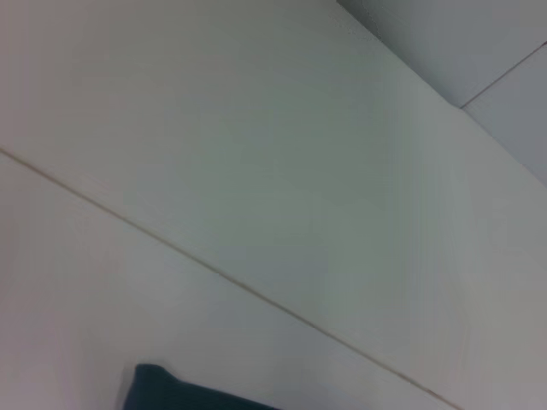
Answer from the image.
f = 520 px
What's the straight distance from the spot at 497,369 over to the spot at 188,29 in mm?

Just about 409 millimeters.

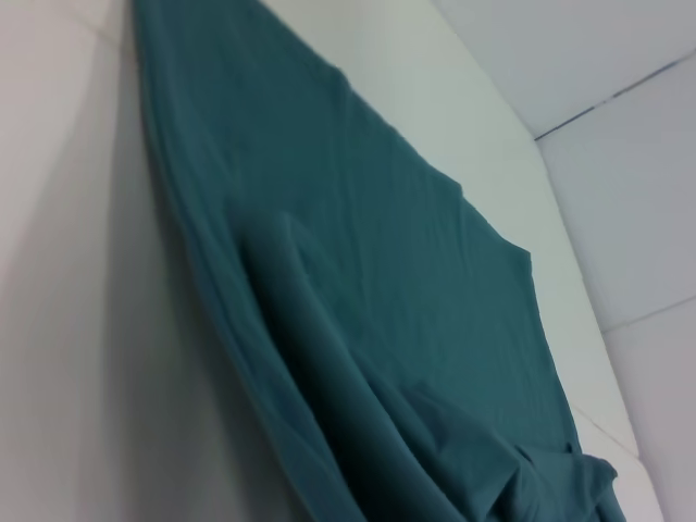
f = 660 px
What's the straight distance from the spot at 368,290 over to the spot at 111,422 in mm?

Just about 215 millimeters.

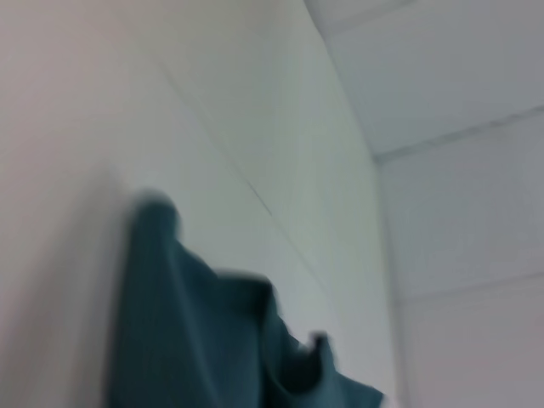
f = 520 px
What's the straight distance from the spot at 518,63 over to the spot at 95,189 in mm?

Just about 1000 millimeters.

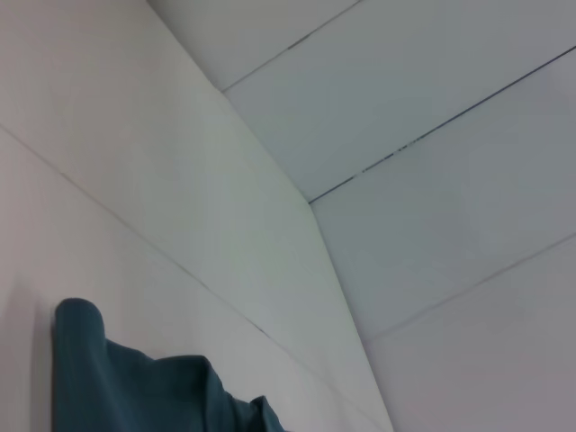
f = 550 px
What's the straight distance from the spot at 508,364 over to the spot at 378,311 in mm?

Just about 259 millimeters.

